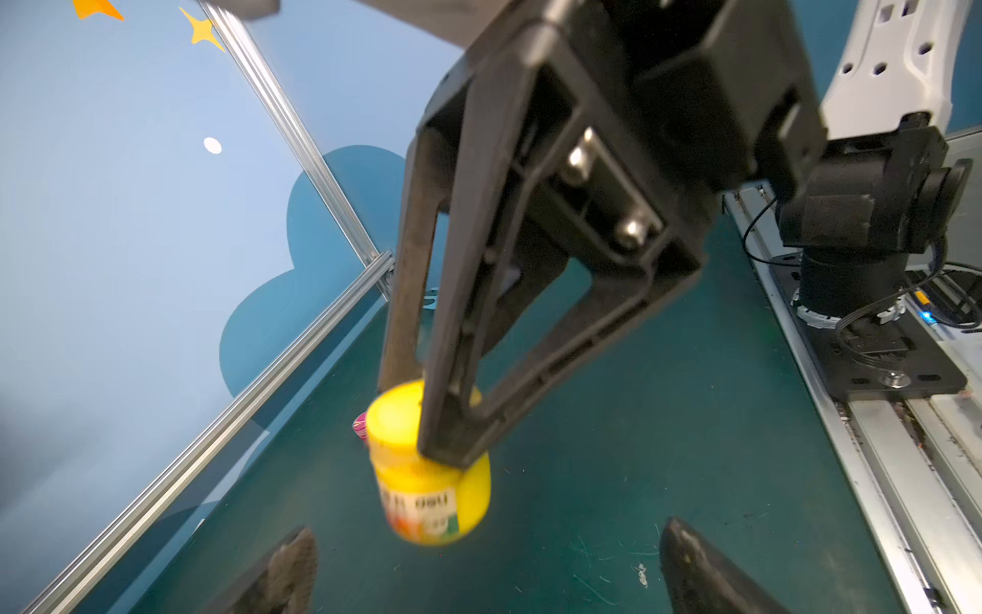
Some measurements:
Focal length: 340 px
[request] alignment move for the yellow jar? Answer in mm. Roughly is fine.
[reply] left by 13, up by 9
